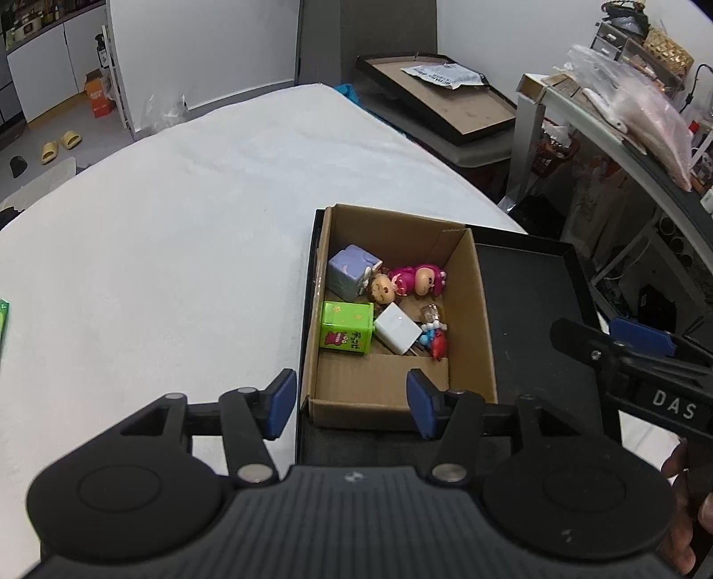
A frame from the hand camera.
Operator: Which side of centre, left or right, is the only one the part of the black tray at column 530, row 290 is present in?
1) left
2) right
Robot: 2
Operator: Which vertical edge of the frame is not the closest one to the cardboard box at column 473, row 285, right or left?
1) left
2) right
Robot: 1
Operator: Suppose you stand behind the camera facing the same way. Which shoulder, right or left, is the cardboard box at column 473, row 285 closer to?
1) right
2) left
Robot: 1
